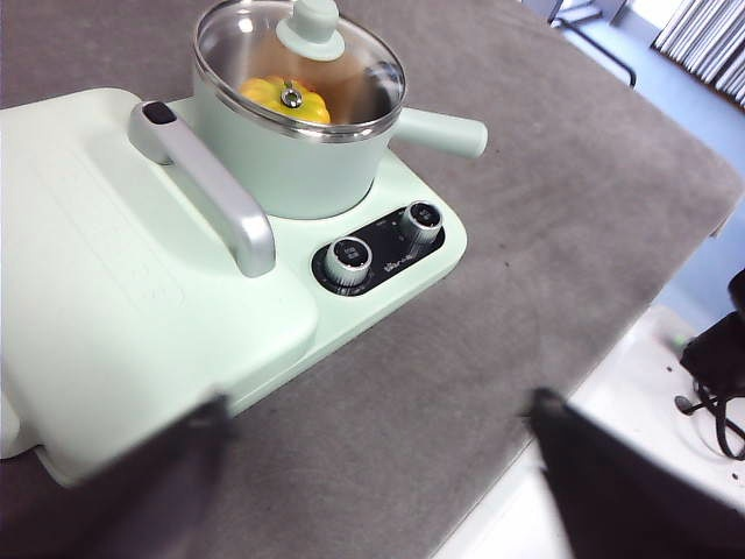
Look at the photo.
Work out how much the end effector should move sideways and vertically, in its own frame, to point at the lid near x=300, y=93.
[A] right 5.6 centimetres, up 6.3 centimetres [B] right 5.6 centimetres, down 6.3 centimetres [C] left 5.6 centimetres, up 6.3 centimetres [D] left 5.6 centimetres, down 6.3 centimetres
C
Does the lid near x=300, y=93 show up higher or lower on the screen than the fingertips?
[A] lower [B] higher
B
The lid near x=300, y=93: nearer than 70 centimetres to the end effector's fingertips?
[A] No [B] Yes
B
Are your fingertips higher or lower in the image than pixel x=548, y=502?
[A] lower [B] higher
B
